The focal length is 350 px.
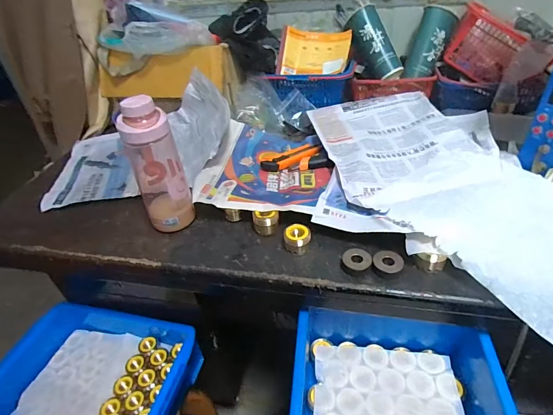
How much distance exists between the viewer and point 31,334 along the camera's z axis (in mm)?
714

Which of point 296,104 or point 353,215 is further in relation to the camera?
point 296,104

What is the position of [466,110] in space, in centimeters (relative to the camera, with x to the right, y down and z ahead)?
(44.0, -22.3, 79.7)

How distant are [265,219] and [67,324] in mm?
560

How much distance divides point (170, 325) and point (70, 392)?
21.6cm

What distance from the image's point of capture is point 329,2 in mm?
868

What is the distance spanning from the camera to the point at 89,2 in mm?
801

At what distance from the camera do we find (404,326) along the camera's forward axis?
0.576 meters

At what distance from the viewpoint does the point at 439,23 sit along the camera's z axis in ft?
2.540

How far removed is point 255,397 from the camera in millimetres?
1134

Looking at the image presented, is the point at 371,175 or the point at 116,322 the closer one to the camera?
the point at 371,175

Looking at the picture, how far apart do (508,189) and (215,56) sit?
61.5cm

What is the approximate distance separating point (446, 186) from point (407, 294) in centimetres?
17.6

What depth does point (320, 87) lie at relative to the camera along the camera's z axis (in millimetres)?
837

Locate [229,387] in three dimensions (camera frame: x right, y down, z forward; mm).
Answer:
(-128, 489, 940)

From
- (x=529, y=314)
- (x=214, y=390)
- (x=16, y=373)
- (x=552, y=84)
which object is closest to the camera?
(x=529, y=314)

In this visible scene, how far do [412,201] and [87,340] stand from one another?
2.396ft

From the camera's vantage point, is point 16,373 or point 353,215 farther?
point 16,373

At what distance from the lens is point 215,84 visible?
2.509 feet

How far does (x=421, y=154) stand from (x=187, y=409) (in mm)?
716

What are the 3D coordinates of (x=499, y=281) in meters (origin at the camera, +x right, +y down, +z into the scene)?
(0.270, 0.089, 0.417)

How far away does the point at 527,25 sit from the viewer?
2.357 ft

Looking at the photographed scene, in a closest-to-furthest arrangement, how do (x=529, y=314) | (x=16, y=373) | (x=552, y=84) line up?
(x=529, y=314)
(x=552, y=84)
(x=16, y=373)
